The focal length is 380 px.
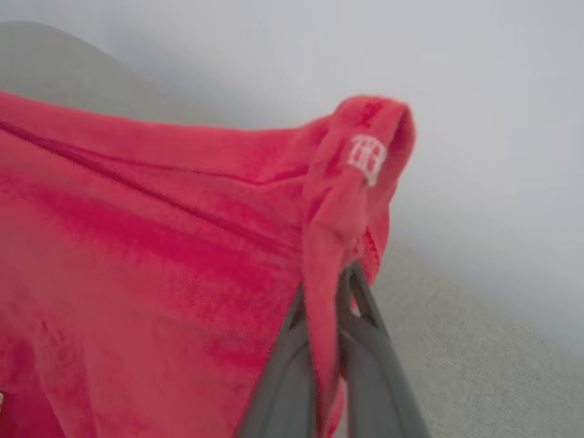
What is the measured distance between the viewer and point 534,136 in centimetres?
35.7

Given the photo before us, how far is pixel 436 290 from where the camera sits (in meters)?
0.382

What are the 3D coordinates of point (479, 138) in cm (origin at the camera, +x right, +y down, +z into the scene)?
(20.5, -8.8, 39.4)

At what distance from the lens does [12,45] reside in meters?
0.562

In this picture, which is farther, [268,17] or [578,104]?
[268,17]

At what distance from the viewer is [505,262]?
0.509 m

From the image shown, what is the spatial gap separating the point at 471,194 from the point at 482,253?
112 millimetres

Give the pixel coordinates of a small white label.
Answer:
[366, 154]

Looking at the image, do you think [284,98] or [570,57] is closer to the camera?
[570,57]

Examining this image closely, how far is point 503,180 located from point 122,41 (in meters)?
0.617

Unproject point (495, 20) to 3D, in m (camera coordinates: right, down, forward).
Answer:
(0.173, -0.169, 0.299)

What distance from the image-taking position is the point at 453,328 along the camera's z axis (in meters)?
0.361

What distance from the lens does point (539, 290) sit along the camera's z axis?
50.9 cm

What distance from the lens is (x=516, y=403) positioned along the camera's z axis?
12.98 inches

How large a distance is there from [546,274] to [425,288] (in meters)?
0.225

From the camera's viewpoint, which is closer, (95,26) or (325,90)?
(325,90)

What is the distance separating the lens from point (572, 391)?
0.344m

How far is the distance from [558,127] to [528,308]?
32.2 centimetres
